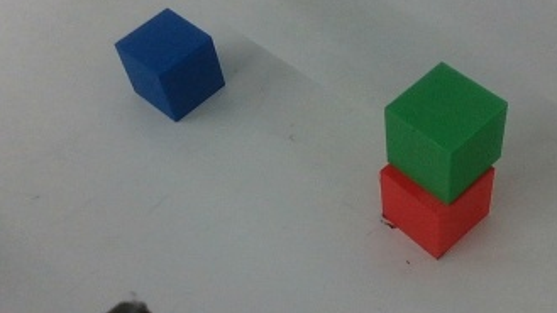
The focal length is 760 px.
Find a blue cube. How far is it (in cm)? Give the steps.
Position in the image: (168, 49)
Edges: (145, 24), (200, 104)
Apparent span = √((200 − 145)² + (104 − 24)²) = 97 px
Physical span ≈ 6.9 cm
Distance from the camera = focal length × physical span ÷ apparent span = 760 × 6.9 ÷ 97 = 54.1 cm
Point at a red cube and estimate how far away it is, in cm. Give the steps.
Position in the image: (435, 224)
Edges: (384, 210), (487, 213)
Apparent span = √((487 − 384)² + (213 − 210)²) = 103 px
Physical span ≈ 6.5 cm
Distance from the camera = focal length × physical span ÷ apparent span = 760 × 6.5 ÷ 103 = 48.0 cm
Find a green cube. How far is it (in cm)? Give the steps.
Position in the image: (446, 115)
Edges: (409, 177), (478, 85)
Apparent span = √((478 − 409)² + (177 − 85)²) = 115 px
Physical span ≈ 6.8 cm
Distance from the camera = focal length × physical span ÷ apparent span = 760 × 6.8 ÷ 115 = 44.9 cm
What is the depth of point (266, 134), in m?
0.555
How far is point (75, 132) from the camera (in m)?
0.568
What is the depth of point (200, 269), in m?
0.488
